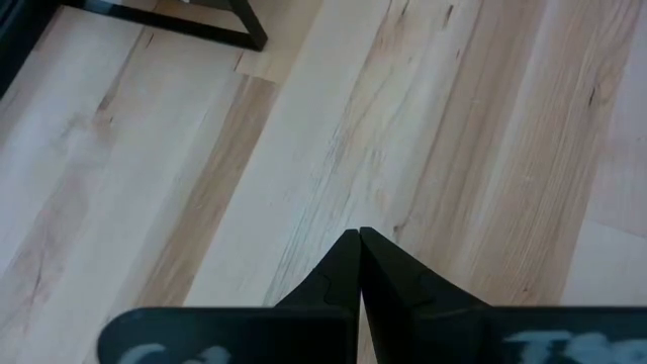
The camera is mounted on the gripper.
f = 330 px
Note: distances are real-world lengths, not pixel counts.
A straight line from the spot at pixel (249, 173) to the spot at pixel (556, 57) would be 7 in long.
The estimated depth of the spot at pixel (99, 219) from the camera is 8 in.
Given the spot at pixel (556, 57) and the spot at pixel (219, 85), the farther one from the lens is the spot at pixel (219, 85).
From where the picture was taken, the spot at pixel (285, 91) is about 8 in away.
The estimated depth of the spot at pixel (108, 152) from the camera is 9 in.
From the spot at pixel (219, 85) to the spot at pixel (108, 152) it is 4 in.
